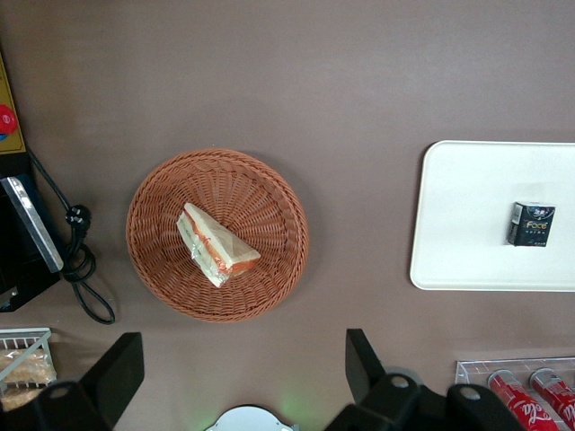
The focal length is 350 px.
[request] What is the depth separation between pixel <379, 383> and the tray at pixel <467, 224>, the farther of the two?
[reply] 50.2 cm.
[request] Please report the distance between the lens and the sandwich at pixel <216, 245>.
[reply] 51.9 cm.
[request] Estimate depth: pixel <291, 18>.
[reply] 53.0 cm.
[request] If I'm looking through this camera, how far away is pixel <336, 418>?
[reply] 8.3 cm.
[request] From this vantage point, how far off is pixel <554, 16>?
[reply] 52.6 cm.
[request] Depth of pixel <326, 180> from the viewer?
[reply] 59.3 cm.
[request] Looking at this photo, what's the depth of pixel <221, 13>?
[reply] 52.9 cm.
